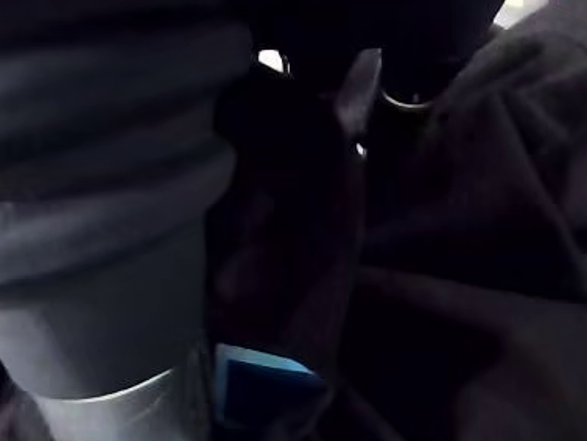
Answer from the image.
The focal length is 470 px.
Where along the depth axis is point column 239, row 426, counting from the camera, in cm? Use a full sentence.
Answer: The distance from the camera to point column 239, row 426 is 8.0cm.
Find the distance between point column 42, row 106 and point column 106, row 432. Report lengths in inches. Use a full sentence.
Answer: The real-world distance between point column 42, row 106 and point column 106, row 432 is approximately 1.7in.
